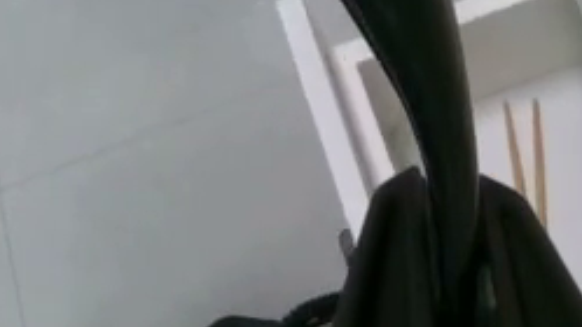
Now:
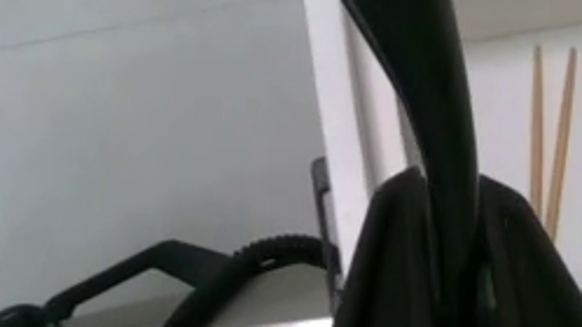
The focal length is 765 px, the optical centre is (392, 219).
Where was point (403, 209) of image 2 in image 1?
on the gripper
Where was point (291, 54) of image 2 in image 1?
[298, 132]
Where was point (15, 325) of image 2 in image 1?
out of view
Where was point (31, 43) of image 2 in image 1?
[69, 163]
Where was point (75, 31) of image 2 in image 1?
[106, 146]
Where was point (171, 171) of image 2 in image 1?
[211, 254]
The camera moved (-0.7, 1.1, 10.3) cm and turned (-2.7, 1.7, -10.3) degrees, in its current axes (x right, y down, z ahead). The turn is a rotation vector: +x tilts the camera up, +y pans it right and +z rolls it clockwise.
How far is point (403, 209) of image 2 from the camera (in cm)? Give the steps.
Same point in image 1: it moves with the camera, so can't triangulate
Estimated depth ~ 10.7 cm
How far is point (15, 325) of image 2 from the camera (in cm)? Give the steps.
Same point in image 1: out of view, so can't triangulate
Estimated depth ~ 64.7 cm
